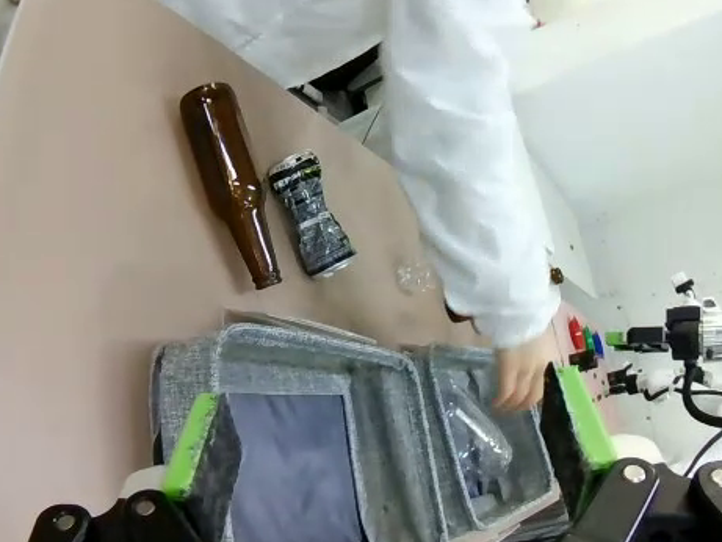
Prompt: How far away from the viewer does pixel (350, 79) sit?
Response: 302.0 centimetres.

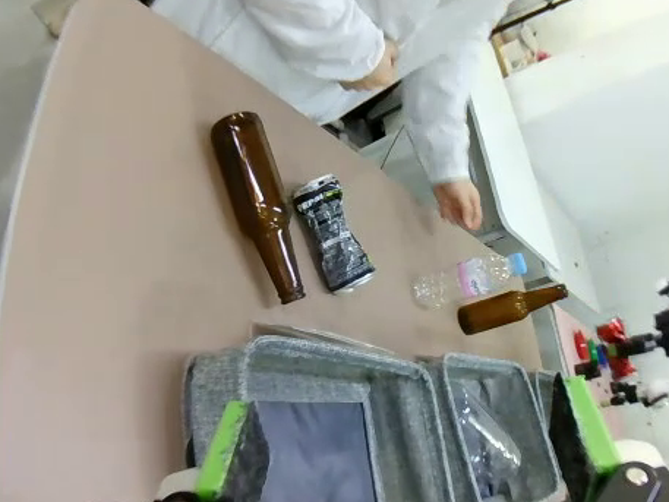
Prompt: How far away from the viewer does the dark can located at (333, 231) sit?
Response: 59.6 centimetres.

